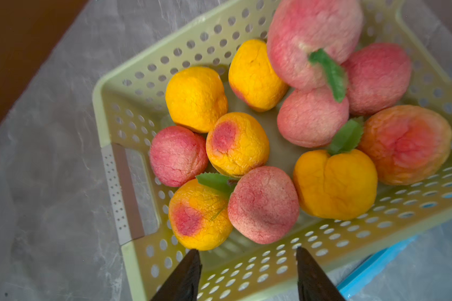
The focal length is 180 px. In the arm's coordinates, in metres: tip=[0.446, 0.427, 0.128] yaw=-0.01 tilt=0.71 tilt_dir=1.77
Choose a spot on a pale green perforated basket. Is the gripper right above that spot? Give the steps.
Pale green perforated basket: at (246, 272)
Going straight down, the gripper lands at: (259, 240)
Gap right in the image ≈ -0.013 m
Gap up in the image ≈ -0.025 m
Image right, in the arm's axes = (cos(yaw), sin(yaw)) = (cos(-0.01), sin(-0.01)) = (1.000, -0.010)
Image up, in the arm's axes = (-sin(yaw), cos(yaw)) = (0.010, 1.000)
Move = gap right · image right + gap up · image up = -0.013 · (1.000, -0.010) + (-0.025) · (0.010, 1.000) = (-0.013, -0.025) m
Target = tip + move = (0.446, 0.427) + (-0.013, -0.025) = (0.433, 0.402) m
Distance to move = √((-0.013)² + (-0.025)²) = 0.028 m
Lined up (within 0.02 m)? 0.028 ≥ 0.02, so no
